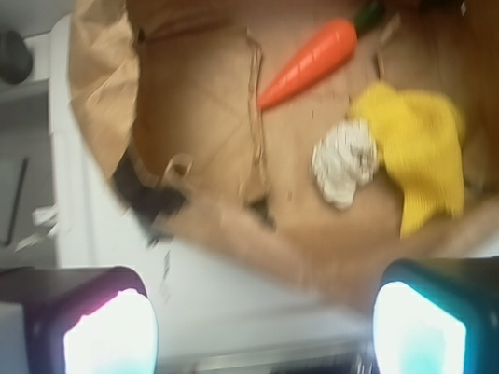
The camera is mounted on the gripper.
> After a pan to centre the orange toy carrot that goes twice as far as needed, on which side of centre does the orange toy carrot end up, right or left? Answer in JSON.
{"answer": "left"}
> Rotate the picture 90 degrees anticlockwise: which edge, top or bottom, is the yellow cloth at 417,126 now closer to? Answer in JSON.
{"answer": "top"}
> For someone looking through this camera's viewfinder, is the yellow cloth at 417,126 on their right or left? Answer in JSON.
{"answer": "right"}
